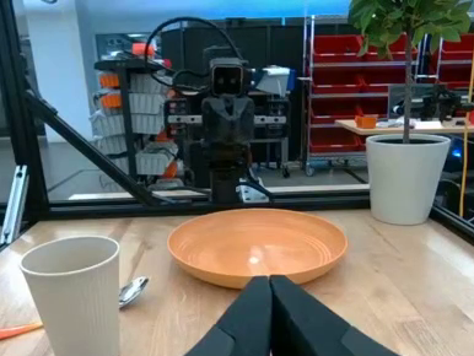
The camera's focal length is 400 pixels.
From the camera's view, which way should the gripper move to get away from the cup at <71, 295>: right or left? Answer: Right
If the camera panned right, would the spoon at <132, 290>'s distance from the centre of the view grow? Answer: Yes
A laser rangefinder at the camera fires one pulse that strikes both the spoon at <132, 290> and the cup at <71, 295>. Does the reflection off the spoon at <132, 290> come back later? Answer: Yes
